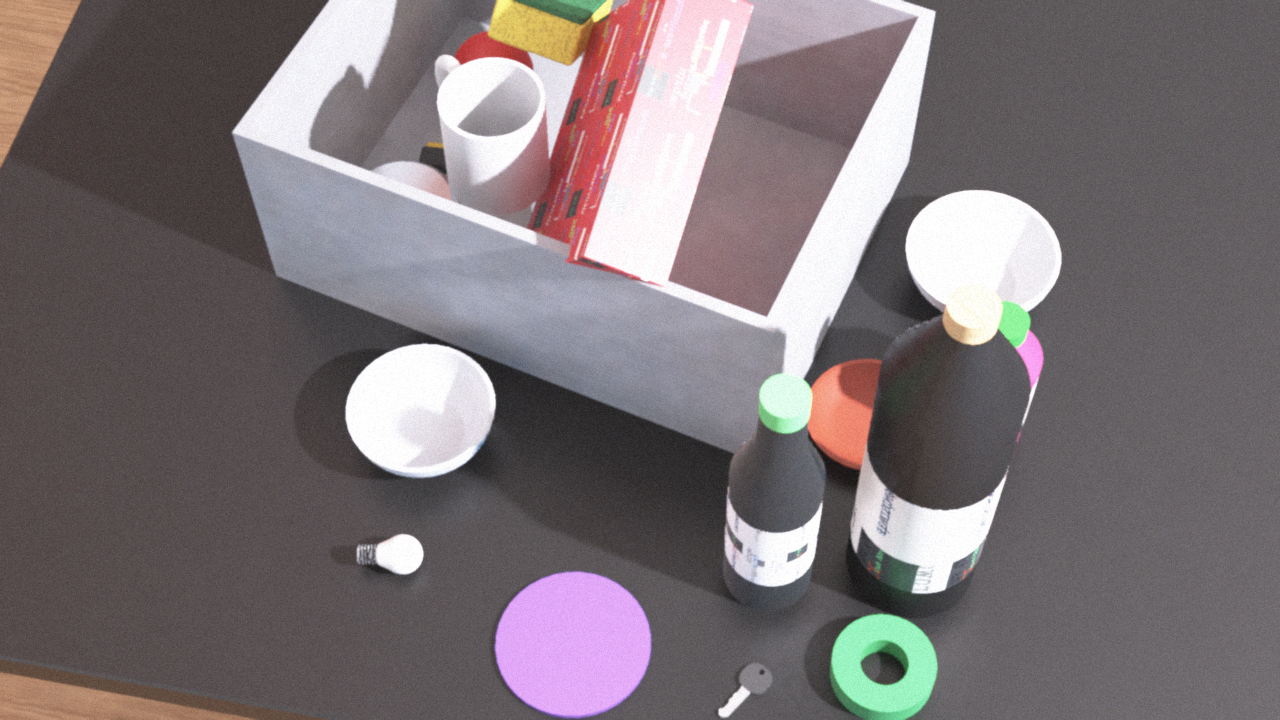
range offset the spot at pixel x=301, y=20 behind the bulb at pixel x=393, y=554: 0.30 m
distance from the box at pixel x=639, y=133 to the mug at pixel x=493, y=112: 0.17 m
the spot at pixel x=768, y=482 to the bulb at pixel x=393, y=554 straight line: 0.28 m
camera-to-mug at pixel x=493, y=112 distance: 1.31 m
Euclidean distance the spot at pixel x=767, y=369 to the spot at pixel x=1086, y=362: 0.29 m
